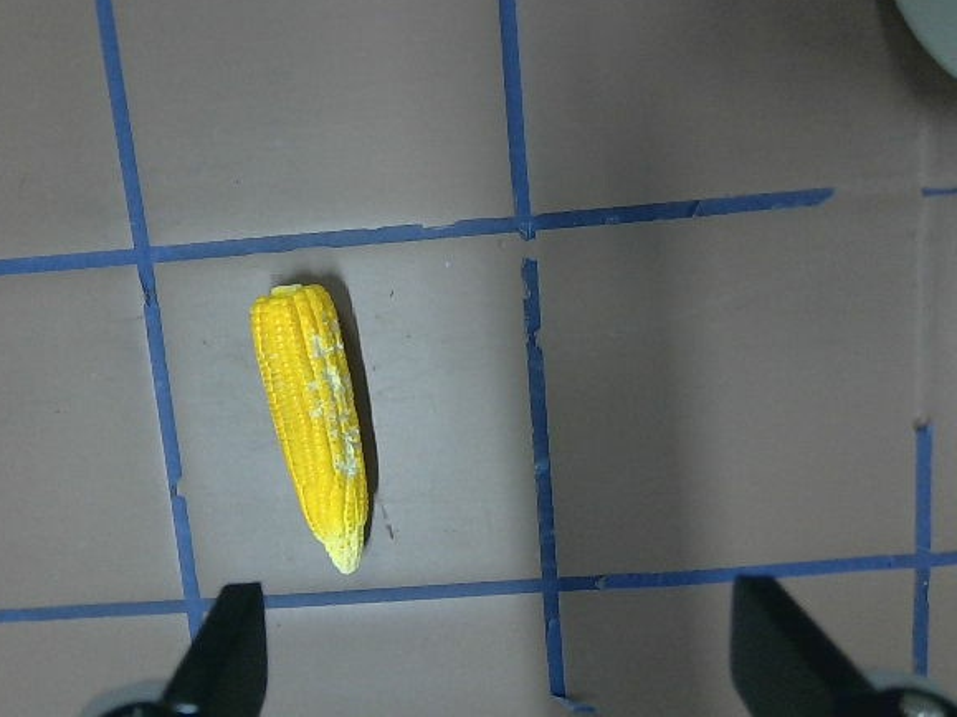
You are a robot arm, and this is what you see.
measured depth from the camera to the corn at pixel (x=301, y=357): 43.7 cm.
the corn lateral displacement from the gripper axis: 8.7 cm left.
